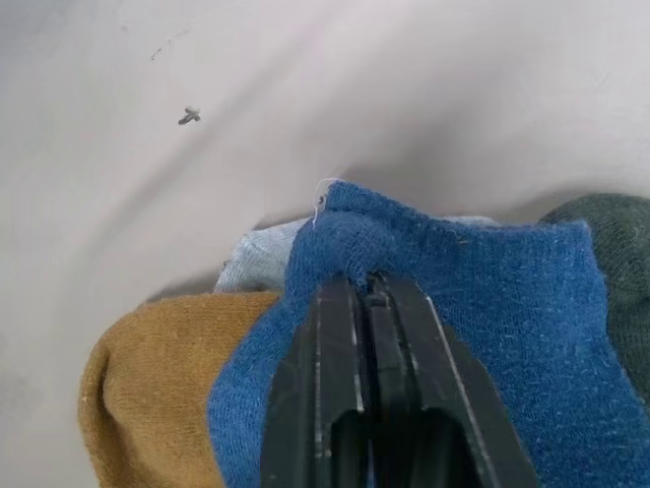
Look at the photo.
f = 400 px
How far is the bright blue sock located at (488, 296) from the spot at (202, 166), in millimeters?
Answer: 111
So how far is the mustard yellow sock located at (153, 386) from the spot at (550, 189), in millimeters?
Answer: 149
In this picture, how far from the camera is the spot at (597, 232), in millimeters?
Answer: 115
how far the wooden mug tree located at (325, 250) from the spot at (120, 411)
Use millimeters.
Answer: wooden mug tree not found
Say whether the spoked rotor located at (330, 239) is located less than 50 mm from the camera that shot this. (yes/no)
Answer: not visible
